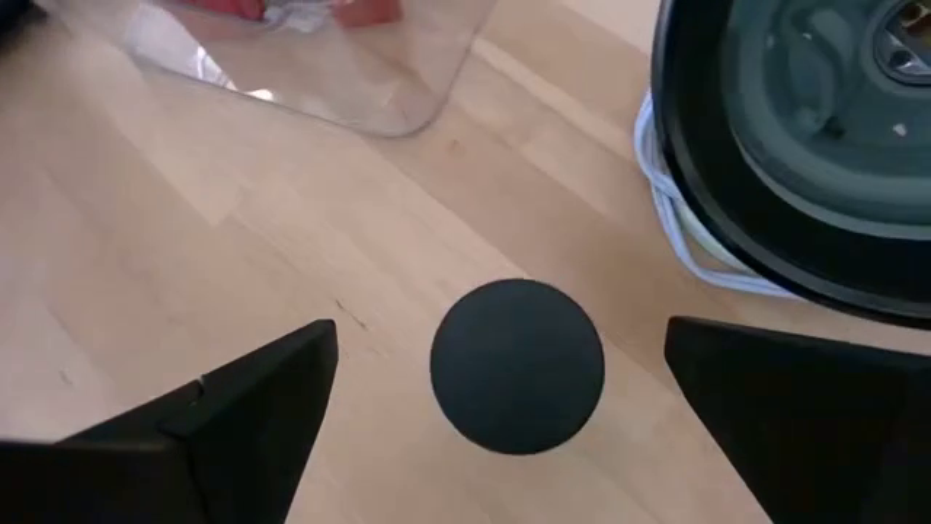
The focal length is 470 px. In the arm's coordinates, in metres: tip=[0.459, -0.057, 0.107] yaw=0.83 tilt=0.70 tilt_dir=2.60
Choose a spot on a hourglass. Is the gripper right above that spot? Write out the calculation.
Hourglass: pixel (517, 366)
Where the gripper would land: (515, 352)
Gap right in the picture ≈ 0.001 m
Gap up in the picture ≈ -0.004 m
Picture right, in the arm's axes = (cos(yaw), sin(yaw)) = (cos(0.83), sin(0.83)) = (0.675, 0.738)
Picture up, in the arm's axes = (-sin(yaw), cos(yaw)) = (-0.738, 0.675)
Move = gap right · picture right + gap up · picture up = 0.001 · (0.675, 0.738) + (-0.004) · (-0.738, 0.675) = (0.004, -0.002) m
New position = tip + move = (0.459, -0.057) + (0.004, -0.002) = (0.463, -0.059) m
Distance to move = √(0.004² + (-0.002)²) = 0.004 m
Lined up (within 0.02 m)? 0.004 < 0.02, so yes
